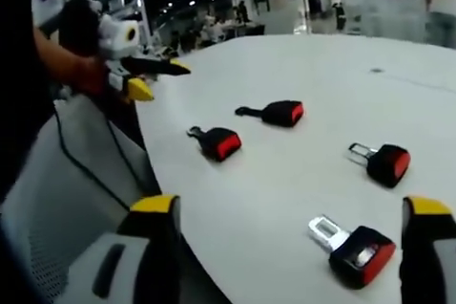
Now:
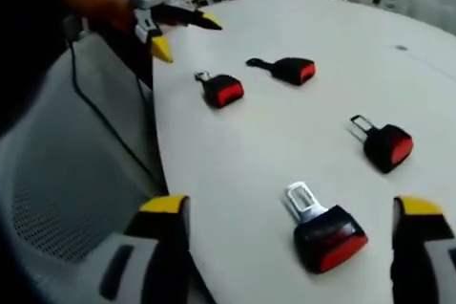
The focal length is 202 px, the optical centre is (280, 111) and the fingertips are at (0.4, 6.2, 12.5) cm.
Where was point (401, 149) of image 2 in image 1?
[400, 164]
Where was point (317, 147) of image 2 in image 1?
[324, 180]
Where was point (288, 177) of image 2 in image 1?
[306, 214]
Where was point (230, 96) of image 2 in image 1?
[229, 147]
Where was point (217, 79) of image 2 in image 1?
[211, 133]
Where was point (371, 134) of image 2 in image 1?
[370, 157]
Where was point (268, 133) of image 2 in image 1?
[275, 177]
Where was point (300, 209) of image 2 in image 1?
[327, 239]
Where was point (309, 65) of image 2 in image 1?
[298, 106]
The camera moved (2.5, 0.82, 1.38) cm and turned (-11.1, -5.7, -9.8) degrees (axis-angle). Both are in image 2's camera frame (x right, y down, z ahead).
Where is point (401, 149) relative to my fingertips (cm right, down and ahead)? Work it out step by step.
Same point in image 1: (400, 164)
Lens distortion: too large to triangulate
Depth by eye ~ 18.7 cm
Right of the camera ~ 13.0 cm
Down from the camera ~ 4.1 cm
Offset = (right, down, depth) - fingertips = (13.0, 4.1, 18.7) - (0.4, 6.2, 12.5) = (12.6, -2.1, 6.2) cm
Is that point where the fingertips would close? no
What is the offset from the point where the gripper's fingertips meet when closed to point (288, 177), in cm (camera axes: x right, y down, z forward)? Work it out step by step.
Same point in image 1: (306, 214)
Lens distortion: significant, but it mostly cancels in the depth
Without the rotation = (306, 214) rotated by (11.1, 5.7, 9.8) degrees = (310, 174)
Shift in x = 310 - 288 = 22 px
Pixels from centre = 310 - 280 = 30 px
Depth = (focal length * move right - pixels from centre * move ahead) / shift = (202 * 2.5 - 30 * 1.38) / 22 = (505 - 41.4) / 22 = 463.6 / 22 = 21.1 cm
Right of the camera ~ 0.9 cm
Down from the camera ~ 7.2 cm
Offset = (right, down, depth) - fingertips = (0.9, 7.2, 21.1) - (0.4, 6.2, 12.5) = (0.5, 1.0, 8.6) cm
Is that point where the fingertips would close? no
